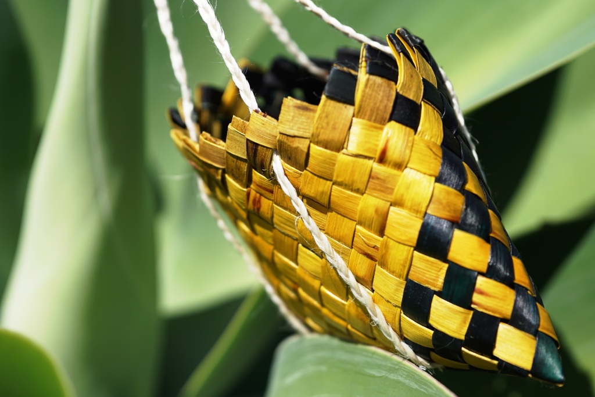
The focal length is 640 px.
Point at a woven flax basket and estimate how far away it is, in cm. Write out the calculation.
Pixel: (375, 207)
Endpoints: (229, 85), (562, 382)
Size in pixels = sqrt((562 - 229)^2 + (382 - 85)^2) = 446 px
True size ≈ 13.5 cm
Distance = focal length * true size / size in pixels = 640 * 13.5 / 446 = 19.4 cm
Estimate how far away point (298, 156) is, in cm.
20.0
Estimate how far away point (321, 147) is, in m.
0.195
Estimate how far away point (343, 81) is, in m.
0.192
